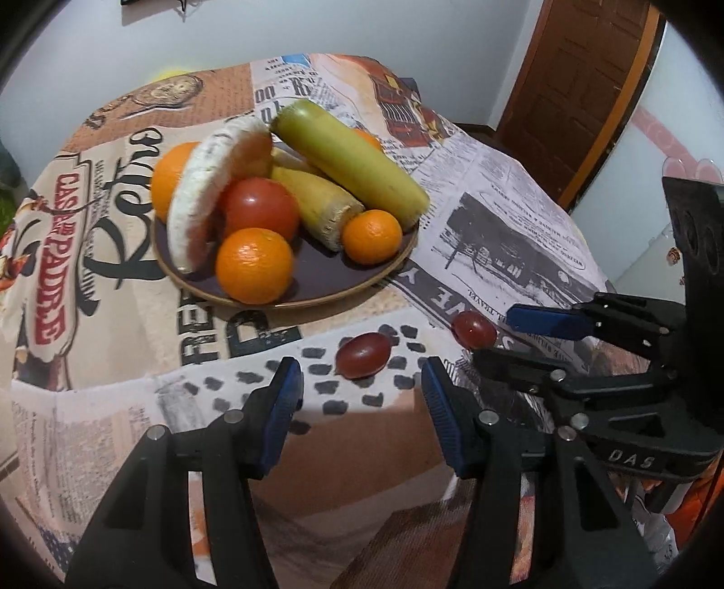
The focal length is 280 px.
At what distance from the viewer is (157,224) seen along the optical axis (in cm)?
14.6

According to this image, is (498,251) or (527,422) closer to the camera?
(527,422)

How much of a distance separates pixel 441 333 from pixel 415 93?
1.412m

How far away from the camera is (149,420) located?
10.0cm

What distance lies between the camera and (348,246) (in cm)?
15.2

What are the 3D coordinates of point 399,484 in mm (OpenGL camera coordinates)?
(16, -86, -103)

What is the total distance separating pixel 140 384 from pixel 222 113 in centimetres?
35.9

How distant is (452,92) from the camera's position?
1.400 meters

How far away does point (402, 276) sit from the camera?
0.174 meters

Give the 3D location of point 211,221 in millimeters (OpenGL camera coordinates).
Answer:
(-79, 37, -128)

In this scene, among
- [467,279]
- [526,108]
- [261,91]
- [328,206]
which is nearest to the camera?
[328,206]

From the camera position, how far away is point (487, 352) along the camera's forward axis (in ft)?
0.409

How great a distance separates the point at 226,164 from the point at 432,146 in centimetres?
25.1

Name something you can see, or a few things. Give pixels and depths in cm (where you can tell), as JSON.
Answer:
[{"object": "wooden door", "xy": [584, 91]}, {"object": "white-rinded slice", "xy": [199, 190], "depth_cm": 10.6}, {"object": "tomato", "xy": [260, 209], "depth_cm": 13.3}, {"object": "dark plate", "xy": [317, 277], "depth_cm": 15.4}]

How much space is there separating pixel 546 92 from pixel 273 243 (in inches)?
83.56

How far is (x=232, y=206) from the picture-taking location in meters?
0.129

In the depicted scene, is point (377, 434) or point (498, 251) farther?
point (498, 251)

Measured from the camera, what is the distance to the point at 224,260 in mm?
109
